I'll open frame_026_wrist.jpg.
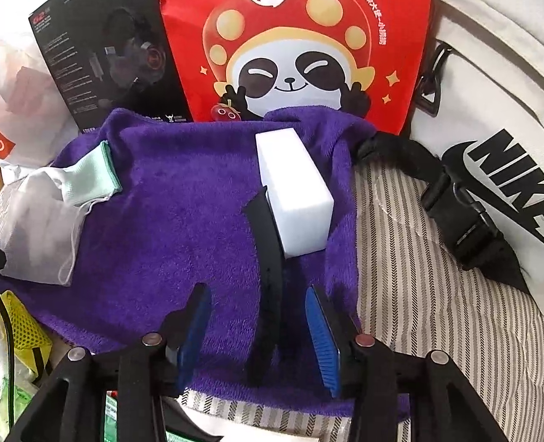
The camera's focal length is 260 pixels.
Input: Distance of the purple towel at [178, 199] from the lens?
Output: 21.8 cm
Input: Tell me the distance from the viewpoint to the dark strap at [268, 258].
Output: 17.1 cm
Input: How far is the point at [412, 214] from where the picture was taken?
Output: 20.0 cm
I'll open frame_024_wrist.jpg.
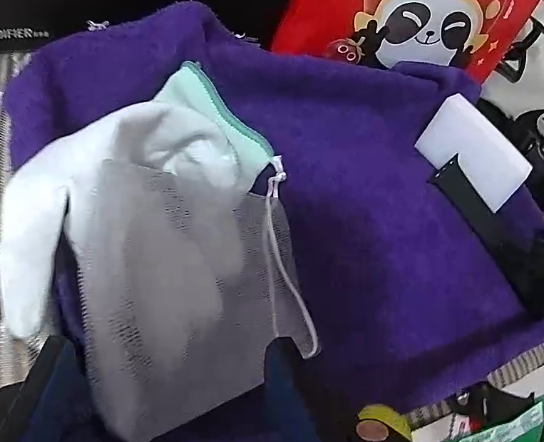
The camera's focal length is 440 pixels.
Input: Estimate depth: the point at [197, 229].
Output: 17.3 cm
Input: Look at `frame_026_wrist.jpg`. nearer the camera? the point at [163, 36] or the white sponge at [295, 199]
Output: the white sponge at [295, 199]
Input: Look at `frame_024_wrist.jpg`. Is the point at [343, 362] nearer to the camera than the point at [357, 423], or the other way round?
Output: the point at [357, 423]
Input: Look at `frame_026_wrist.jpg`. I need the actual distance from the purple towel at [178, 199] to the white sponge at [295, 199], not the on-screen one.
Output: 12.3 cm
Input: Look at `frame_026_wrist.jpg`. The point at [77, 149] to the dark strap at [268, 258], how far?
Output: 27.7 cm
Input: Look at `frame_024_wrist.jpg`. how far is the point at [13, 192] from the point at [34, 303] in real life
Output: 3.9 cm
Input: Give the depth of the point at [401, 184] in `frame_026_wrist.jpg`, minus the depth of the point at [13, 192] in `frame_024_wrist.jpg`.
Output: 9.3 cm
